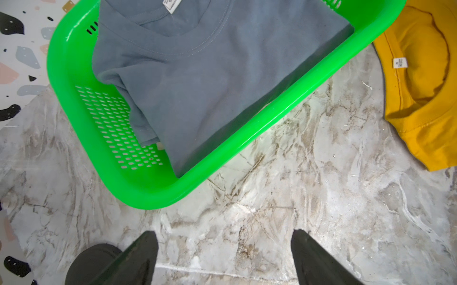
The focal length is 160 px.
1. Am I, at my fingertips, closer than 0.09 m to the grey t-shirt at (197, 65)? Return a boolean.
False
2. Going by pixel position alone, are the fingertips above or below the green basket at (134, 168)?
The fingertips appear below the green basket at (134, 168) in the image.
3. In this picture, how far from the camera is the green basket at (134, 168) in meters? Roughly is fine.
Its depth is about 0.19 m.
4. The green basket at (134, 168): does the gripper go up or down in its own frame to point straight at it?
Move down.
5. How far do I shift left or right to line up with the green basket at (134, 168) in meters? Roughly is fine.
For the green basket at (134, 168): 0.11 m left.
